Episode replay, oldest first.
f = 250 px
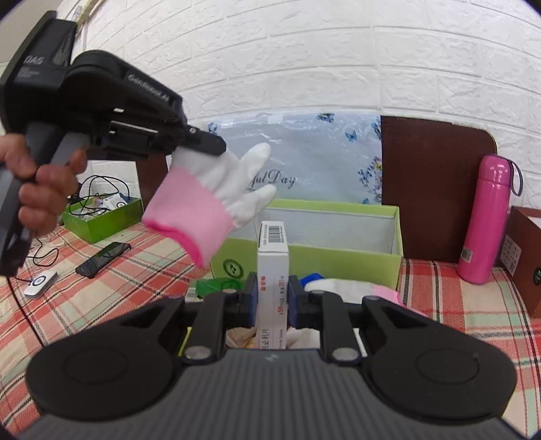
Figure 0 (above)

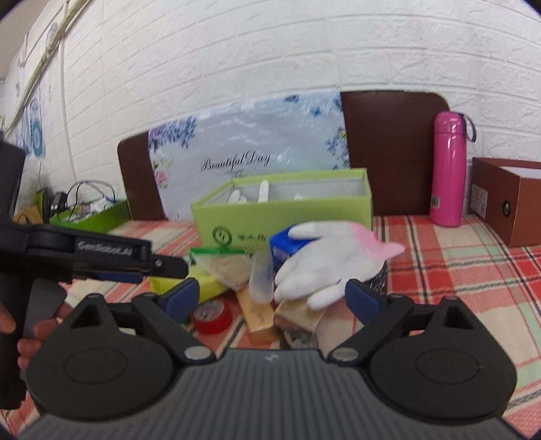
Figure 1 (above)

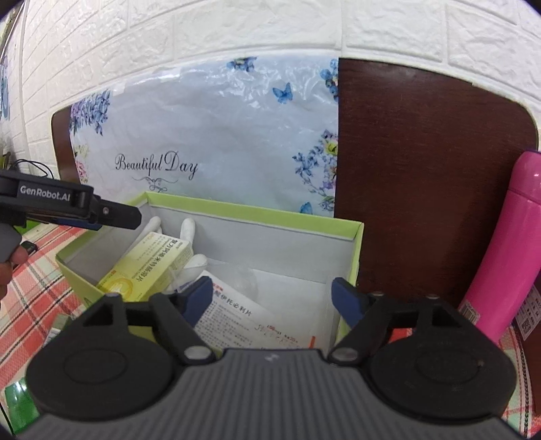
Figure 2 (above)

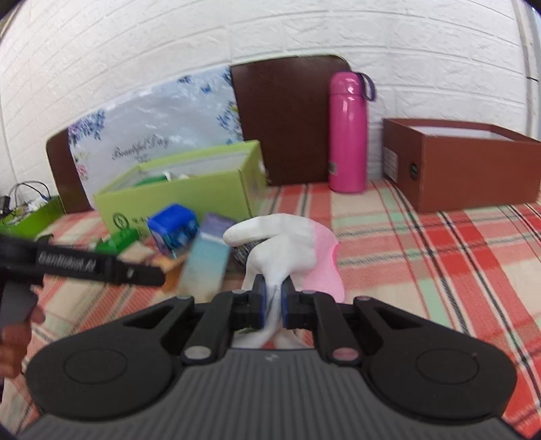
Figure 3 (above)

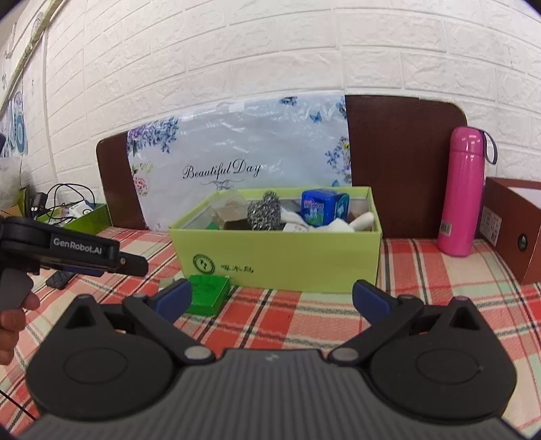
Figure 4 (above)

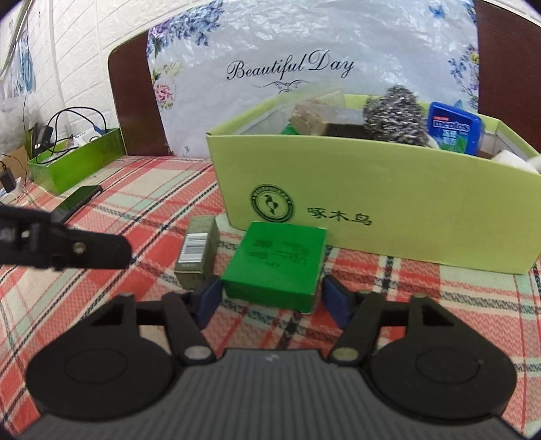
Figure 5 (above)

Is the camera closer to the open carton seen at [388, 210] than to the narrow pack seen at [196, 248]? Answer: yes
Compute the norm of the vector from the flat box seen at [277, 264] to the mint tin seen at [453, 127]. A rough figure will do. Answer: roughly 19 centimetres
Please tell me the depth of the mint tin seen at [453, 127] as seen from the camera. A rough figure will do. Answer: roughly 17 centimetres
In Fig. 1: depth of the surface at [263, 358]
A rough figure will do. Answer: roughly 6 centimetres
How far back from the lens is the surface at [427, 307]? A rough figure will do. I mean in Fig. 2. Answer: roughly 7 centimetres
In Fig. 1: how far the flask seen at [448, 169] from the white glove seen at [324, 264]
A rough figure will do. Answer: roughly 28 centimetres
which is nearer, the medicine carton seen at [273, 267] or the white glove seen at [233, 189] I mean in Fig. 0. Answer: the medicine carton
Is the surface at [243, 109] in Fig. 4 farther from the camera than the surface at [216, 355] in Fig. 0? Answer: yes
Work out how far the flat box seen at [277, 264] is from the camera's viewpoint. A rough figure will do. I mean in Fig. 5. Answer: roughly 14 centimetres
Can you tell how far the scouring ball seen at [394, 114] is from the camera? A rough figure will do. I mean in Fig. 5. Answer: roughly 14 centimetres
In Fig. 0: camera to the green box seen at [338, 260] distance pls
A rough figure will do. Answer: roughly 29 centimetres
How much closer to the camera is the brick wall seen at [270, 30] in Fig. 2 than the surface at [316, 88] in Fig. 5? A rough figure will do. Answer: 7 centimetres
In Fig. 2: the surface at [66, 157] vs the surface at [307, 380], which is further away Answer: the surface at [66, 157]
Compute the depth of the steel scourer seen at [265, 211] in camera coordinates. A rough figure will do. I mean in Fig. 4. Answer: roughly 31 centimetres
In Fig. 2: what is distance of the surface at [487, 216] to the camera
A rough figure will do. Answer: roughly 18 centimetres
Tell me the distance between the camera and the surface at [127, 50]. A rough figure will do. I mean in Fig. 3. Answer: roughly 39 centimetres
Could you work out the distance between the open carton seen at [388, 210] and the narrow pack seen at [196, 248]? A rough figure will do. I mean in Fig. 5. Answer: roughly 14 centimetres
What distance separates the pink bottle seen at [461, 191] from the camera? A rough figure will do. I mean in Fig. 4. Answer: roughly 29 centimetres
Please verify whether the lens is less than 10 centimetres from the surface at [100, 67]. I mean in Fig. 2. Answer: no
